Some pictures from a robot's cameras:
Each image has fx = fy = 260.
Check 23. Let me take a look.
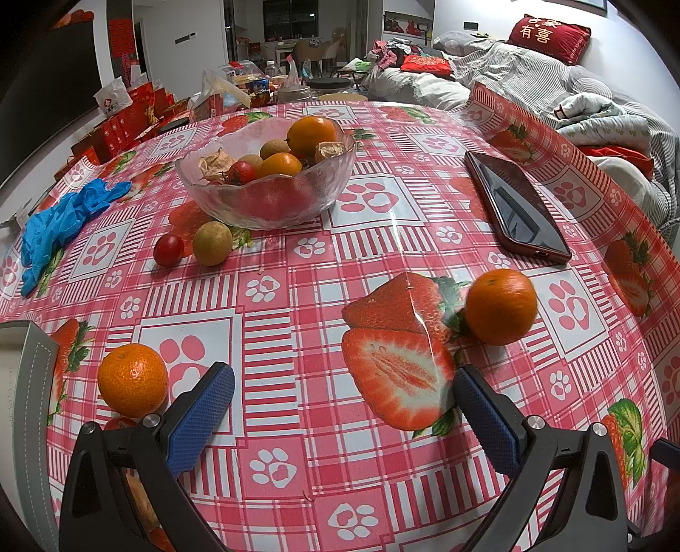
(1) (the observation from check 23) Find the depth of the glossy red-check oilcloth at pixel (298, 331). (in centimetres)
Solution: Approximately 12.8 centimetres
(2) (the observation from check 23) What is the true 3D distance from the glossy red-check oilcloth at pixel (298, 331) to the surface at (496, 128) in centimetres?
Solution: Approximately 44.0 centimetres
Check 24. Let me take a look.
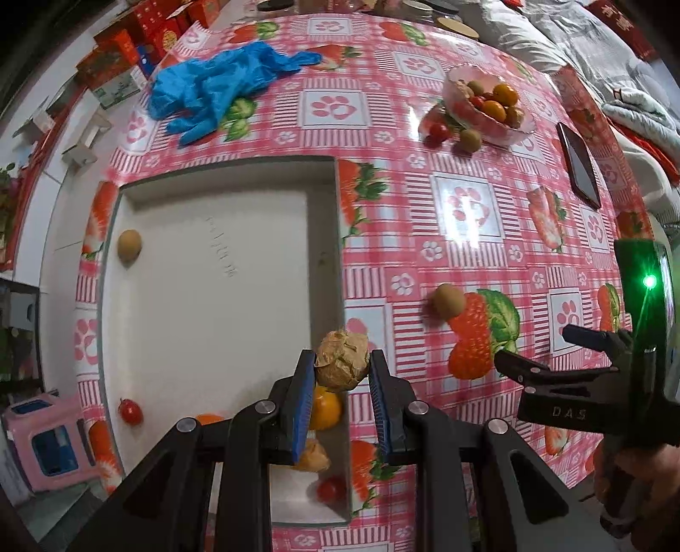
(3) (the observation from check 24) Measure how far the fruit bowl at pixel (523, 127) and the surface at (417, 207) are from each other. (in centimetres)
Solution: Approximately 20.7 centimetres
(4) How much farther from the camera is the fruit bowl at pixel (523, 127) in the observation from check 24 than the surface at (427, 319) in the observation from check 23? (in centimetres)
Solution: 9.2 centimetres
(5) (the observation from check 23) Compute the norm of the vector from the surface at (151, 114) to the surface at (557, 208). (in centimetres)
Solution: Approximately 286.7 centimetres
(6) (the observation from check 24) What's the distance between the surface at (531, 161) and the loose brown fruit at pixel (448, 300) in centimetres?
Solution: Approximately 25.1 centimetres
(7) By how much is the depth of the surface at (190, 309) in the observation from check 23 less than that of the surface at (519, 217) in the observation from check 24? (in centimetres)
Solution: 9.9 centimetres
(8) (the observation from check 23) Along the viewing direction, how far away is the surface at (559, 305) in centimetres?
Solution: Approximately 14.0 centimetres
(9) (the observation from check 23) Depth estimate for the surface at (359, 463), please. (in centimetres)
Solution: Approximately 9.1 centimetres
